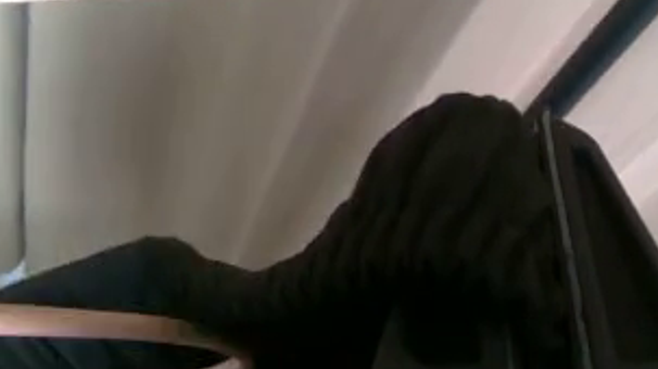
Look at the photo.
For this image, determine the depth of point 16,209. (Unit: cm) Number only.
113

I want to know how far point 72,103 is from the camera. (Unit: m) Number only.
0.93

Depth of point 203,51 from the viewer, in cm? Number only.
82

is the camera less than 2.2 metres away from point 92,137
yep

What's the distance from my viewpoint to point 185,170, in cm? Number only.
102

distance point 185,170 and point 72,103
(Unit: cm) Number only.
17

